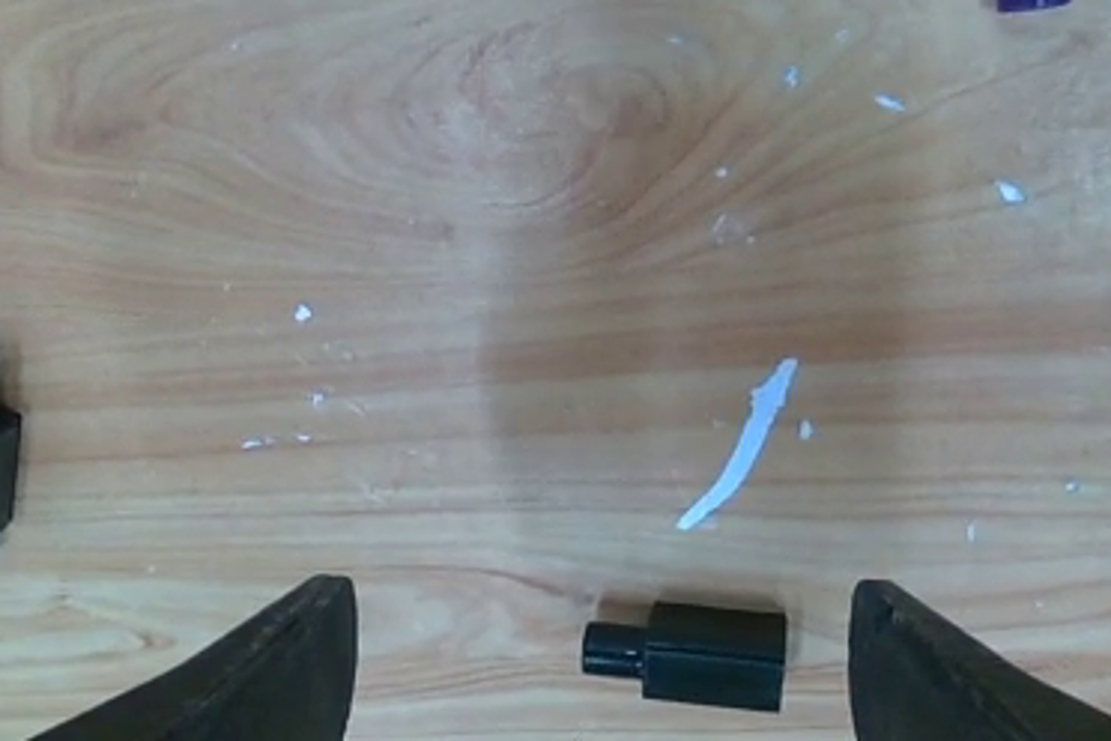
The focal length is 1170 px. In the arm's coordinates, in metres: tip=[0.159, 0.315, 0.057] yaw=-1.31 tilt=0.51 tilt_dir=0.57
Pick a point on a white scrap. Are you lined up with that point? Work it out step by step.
White scrap: pixel (769, 401)
Spot straight below the gripper: (615, 474)
Error right in the image ≈ 0.024 m
Error up in the image ≈ 0.014 m
Image right, in the arm's axes = (cos(yaw), sin(yaw)) = (cos(-1.31), sin(-1.31)) = (0.258, -0.966)
Image up, in the arm's axes = (-sin(yaw), cos(yaw)) = (0.966, 0.258)
Move = error right × image right + error up × image up = 0.024 × (0.258, -0.966) + 0.014 × (0.966, 0.258) = (0.020, -0.020) m
Target = tip + move = (0.159, 0.315) + (0.020, -0.020) = (0.179, 0.295) m
Length of the move = √(0.020² + (-0.020)²) = 0.028 m
Lined up (within 0.02 m)? 0.028 ≥ 0.02, so no
